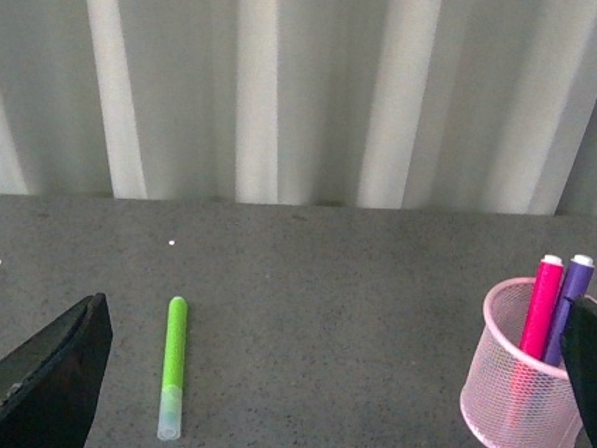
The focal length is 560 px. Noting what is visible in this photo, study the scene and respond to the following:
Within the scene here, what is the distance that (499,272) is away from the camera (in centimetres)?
58.3

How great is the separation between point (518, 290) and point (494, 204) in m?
0.307

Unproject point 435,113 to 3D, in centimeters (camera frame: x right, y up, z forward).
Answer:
(14.8, 12.0, 60.8)

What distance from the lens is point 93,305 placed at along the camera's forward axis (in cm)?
9.3

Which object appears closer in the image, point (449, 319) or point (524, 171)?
point (449, 319)

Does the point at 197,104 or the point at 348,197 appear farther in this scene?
the point at 348,197

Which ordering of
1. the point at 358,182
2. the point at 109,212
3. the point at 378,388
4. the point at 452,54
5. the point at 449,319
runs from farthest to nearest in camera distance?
the point at 358,182, the point at 109,212, the point at 452,54, the point at 449,319, the point at 378,388

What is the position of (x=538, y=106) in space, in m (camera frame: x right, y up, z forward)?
(0.261, 0.128, 0.613)

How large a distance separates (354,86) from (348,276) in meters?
0.212

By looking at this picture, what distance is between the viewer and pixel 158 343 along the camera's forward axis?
1.534ft

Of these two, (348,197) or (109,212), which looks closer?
(109,212)

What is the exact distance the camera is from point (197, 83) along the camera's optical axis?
612 millimetres

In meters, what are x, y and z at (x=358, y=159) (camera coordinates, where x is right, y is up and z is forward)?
(0.070, 0.076, 0.664)

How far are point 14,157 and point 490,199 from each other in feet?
1.840

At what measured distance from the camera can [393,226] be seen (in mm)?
643

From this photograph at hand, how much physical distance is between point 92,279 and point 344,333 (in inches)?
9.50

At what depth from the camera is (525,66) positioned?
23.75 inches

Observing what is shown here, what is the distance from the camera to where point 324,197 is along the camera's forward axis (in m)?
0.687

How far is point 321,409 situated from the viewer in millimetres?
425

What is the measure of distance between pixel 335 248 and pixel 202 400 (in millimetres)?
233

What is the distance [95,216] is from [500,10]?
1.593ft

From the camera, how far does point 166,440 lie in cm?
39.3

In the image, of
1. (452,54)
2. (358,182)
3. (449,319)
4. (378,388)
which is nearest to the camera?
(378,388)
